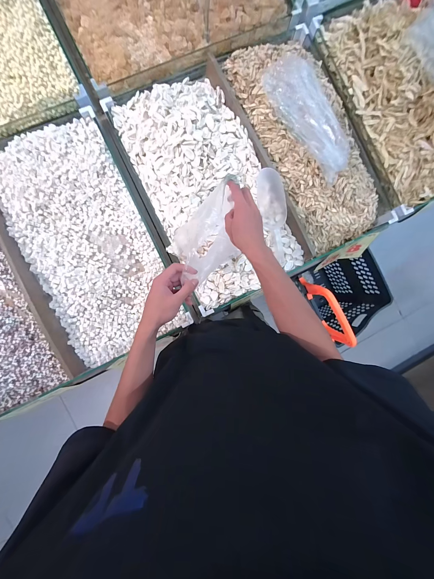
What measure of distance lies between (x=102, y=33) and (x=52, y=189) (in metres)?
0.563

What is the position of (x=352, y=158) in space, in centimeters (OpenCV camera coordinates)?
(51.1, -49.5, 81.6)

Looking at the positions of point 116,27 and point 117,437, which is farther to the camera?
point 116,27

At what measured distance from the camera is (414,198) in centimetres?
85.1

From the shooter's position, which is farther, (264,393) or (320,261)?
(320,261)

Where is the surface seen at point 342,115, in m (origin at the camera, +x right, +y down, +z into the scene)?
(0.461, -0.636, 0.794)

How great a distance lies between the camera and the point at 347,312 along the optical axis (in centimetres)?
126.4

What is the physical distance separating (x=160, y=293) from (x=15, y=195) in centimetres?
66.9

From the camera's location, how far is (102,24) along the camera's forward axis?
74.2 cm

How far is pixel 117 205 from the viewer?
72.0cm

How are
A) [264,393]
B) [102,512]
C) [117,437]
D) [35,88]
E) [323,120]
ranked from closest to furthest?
[102,512] < [117,437] < [264,393] < [323,120] < [35,88]

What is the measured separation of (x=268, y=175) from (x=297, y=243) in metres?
0.236

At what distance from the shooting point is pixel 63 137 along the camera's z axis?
69.3cm

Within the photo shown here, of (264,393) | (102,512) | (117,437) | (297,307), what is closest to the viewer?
(102,512)

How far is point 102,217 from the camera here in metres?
0.735

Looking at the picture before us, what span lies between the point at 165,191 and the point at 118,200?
0.160m

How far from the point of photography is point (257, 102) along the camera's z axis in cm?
70.8

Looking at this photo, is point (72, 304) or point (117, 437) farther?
point (72, 304)

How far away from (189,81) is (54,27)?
1.578ft

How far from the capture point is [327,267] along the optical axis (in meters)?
1.550

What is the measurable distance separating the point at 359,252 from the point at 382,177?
0.944ft

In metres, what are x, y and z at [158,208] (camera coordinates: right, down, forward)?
(-0.196, -0.267, 0.718)

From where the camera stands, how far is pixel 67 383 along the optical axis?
70.1 centimetres
